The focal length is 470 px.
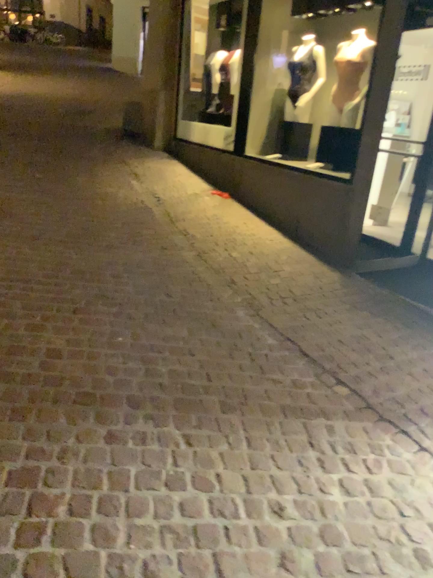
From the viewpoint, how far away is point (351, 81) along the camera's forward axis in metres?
4.39

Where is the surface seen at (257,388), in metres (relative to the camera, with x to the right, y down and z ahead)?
(0.21, 0.53, 2.37)

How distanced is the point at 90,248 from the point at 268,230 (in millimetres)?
1879

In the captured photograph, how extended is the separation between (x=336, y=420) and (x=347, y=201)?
2.28m

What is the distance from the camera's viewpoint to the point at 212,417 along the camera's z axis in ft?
6.84

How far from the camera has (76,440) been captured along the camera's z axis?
1.80 metres

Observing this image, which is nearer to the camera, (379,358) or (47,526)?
(47,526)

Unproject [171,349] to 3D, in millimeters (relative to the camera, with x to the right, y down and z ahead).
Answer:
(-236, 359, 2527)

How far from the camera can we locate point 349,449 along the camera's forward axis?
209 centimetres

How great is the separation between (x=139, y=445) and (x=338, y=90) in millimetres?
3958

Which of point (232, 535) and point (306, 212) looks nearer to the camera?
point (232, 535)

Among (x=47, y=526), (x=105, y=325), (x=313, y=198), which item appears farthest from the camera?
(x=313, y=198)

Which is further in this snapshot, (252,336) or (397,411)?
(252,336)

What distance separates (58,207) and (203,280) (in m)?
1.65

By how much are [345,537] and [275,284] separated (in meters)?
2.12

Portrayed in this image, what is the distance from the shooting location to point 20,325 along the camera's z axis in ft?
7.97

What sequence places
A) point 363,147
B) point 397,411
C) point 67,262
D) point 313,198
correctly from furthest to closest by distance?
point 313,198, point 363,147, point 67,262, point 397,411

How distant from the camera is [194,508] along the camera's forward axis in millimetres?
1628

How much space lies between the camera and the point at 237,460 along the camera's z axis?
1.88 metres

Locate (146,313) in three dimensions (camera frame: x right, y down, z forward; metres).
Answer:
(-0.41, 0.19, 2.83)

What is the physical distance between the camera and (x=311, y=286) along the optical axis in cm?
361

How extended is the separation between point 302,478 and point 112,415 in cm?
80

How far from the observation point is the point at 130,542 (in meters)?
1.45
